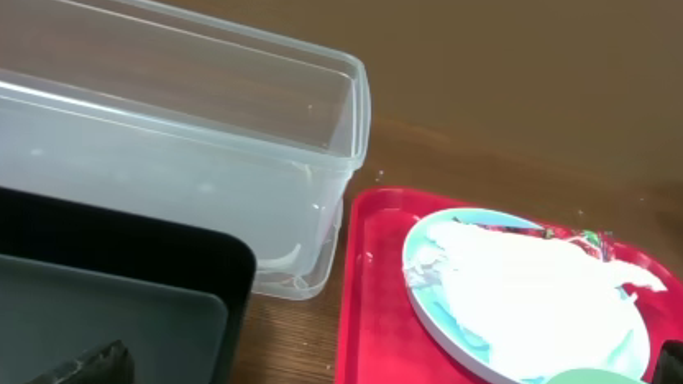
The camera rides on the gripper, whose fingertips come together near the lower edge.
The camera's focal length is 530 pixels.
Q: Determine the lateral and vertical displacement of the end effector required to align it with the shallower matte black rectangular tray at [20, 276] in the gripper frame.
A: left 20.7 centimetres / down 10.3 centimetres
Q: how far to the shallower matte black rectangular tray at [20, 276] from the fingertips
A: 28.5 centimetres
